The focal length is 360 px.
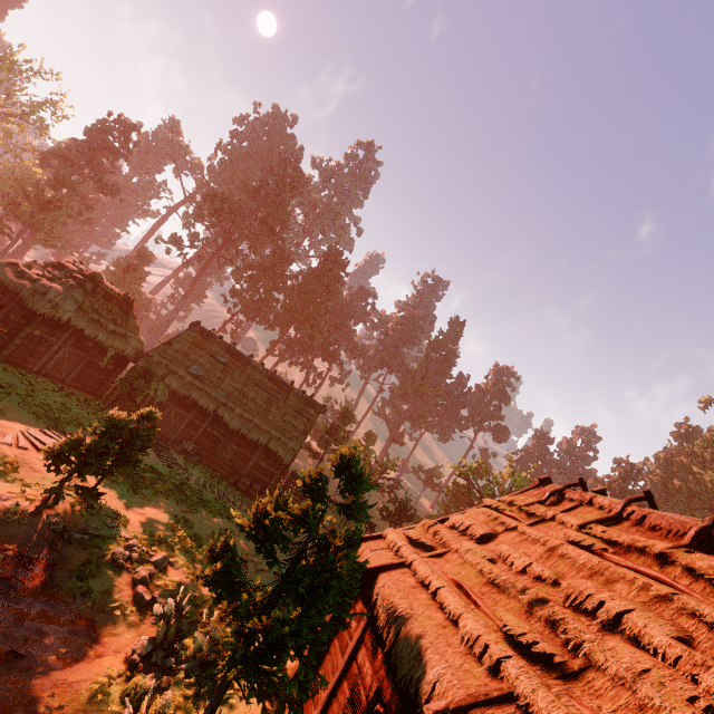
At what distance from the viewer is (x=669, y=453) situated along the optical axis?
192 feet

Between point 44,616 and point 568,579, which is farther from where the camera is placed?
point 44,616

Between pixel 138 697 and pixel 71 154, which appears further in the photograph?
pixel 71 154

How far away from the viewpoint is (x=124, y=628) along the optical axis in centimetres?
887

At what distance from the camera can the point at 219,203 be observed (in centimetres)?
5231

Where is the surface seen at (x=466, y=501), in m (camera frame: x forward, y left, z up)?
(45.75, -14.08, -18.51)

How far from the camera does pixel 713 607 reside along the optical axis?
472cm

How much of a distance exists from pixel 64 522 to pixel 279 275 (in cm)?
4571

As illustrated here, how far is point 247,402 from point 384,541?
1803 centimetres

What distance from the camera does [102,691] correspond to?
7.13 meters

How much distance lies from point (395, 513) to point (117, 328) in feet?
80.9

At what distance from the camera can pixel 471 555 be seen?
7.72 meters

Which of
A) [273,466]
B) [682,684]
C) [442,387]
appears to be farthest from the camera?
[442,387]

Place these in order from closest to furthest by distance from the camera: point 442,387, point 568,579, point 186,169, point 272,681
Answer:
point 272,681
point 568,579
point 442,387
point 186,169

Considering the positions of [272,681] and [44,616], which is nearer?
[272,681]

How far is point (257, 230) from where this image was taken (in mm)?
55000

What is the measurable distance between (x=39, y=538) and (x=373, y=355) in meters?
54.7

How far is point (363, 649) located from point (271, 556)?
2906mm

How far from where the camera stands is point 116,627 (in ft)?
29.0

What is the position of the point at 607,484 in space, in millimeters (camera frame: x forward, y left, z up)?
(53312, -37402, -19076)

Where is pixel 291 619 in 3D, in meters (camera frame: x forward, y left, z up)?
(6.50, 1.19, -4.79)

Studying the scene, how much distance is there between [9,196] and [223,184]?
111 feet

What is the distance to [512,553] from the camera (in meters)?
7.30
